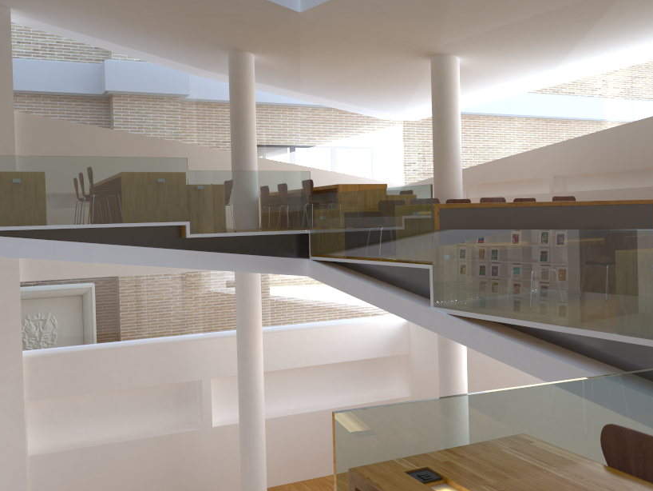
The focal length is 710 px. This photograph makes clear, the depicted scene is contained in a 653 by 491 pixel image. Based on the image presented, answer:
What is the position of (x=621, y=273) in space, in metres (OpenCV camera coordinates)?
(2.14, 0.21, 5.10)

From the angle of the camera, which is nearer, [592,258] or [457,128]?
[592,258]

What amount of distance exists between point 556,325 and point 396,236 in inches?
90.4

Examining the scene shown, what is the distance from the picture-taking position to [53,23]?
39.7 ft

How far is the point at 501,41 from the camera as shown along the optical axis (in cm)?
951

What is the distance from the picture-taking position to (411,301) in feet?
23.9

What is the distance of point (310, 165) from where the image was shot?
14336mm

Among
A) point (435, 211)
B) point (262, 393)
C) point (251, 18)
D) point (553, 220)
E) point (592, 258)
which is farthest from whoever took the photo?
point (262, 393)

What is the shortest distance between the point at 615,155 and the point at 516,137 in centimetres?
228

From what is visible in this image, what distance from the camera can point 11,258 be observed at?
11729 millimetres

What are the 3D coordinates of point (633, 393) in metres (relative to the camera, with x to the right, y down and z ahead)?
(1.29, 0.62, 2.97)

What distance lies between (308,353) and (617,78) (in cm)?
763

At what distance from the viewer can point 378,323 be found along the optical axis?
14.8 m

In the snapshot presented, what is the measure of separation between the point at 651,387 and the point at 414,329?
11966 millimetres

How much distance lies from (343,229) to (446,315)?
211 centimetres

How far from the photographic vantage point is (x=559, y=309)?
18.4 feet

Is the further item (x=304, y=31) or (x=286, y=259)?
(x=304, y=31)

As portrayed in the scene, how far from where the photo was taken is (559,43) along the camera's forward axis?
30.6ft

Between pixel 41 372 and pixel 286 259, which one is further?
pixel 41 372

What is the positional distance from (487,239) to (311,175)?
808cm

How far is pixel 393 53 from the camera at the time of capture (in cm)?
1059

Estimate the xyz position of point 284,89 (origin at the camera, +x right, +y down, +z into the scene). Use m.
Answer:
(-0.83, -3.10, 14.06)

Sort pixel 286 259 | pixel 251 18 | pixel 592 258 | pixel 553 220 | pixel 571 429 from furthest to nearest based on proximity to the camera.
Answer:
pixel 251 18
pixel 286 259
pixel 553 220
pixel 592 258
pixel 571 429
